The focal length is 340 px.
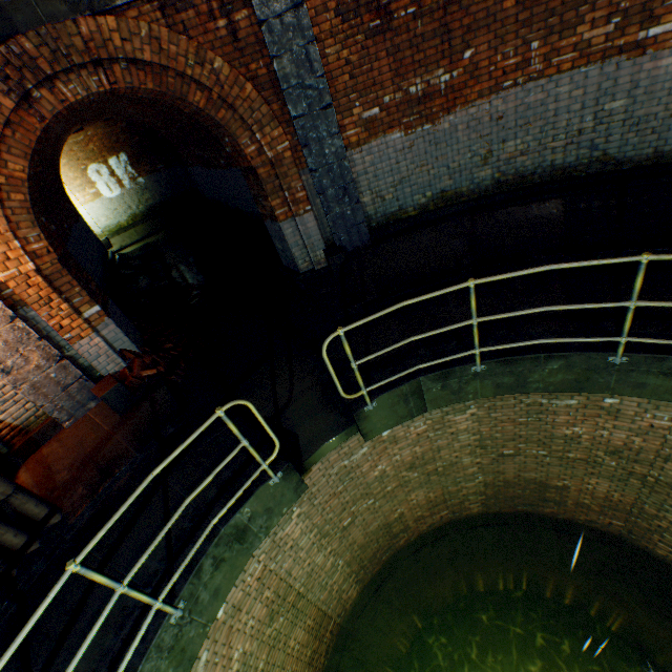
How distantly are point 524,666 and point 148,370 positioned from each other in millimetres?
12956

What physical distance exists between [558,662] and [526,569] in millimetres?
2825

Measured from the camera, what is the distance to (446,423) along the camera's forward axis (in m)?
5.43

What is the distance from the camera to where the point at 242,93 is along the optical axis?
4.93m

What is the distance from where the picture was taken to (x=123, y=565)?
11.8 ft

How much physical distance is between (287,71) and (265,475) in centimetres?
554

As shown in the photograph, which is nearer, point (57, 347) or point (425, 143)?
point (57, 347)

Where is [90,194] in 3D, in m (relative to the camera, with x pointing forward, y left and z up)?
(16.41, 11.97, 6.90)

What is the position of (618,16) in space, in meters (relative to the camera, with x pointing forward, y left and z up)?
(4.31, -3.63, 4.10)

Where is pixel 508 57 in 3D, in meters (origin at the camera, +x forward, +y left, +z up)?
(4.87, -2.50, 4.04)

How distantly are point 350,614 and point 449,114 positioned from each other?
31.4 feet

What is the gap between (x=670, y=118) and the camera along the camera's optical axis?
4699 millimetres

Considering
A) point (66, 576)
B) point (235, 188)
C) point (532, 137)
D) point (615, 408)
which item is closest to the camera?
point (66, 576)

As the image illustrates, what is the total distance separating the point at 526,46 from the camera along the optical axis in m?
4.75

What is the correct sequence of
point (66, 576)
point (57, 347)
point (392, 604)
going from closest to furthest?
point (66, 576) → point (57, 347) → point (392, 604)

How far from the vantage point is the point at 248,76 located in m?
4.95

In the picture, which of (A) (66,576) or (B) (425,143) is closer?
(A) (66,576)

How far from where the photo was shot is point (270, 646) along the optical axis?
4926 millimetres

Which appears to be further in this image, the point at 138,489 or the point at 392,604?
the point at 392,604

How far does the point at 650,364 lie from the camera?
142 inches

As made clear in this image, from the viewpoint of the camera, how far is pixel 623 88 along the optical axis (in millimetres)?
4711

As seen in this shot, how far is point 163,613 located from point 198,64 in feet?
21.3

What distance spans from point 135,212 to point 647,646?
2492cm
